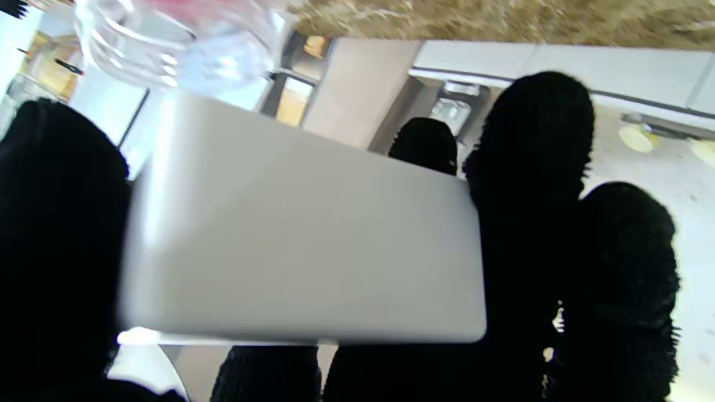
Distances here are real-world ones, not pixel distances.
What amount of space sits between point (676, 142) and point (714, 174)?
58 mm

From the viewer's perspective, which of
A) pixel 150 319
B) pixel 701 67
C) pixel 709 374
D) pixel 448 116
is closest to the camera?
pixel 150 319

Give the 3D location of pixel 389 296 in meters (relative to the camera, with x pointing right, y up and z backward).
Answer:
(0.006, -0.017, -0.078)

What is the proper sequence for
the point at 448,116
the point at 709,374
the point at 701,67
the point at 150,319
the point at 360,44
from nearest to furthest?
the point at 150,319 < the point at 709,374 < the point at 701,67 < the point at 448,116 < the point at 360,44

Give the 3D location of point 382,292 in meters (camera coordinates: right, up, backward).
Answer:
(0.004, -0.016, -0.077)

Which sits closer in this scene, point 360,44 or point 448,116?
point 448,116

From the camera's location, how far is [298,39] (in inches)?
38.94

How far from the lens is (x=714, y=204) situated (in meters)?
0.497

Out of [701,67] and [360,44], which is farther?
[360,44]

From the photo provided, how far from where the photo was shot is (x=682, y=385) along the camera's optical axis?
439mm

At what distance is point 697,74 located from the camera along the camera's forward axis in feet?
1.843

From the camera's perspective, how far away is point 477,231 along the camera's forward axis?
9.5cm

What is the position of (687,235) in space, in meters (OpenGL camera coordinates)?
(0.374, -0.039, -0.497)

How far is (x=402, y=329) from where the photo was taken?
0.078 m

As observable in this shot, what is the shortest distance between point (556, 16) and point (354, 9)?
0.338 m

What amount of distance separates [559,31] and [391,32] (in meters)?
0.298

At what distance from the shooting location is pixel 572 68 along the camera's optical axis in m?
0.648

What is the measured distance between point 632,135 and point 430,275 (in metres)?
0.612

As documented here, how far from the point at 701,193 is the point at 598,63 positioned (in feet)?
0.740

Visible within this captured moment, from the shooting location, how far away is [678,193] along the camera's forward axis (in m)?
0.521

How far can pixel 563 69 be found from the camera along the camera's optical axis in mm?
660
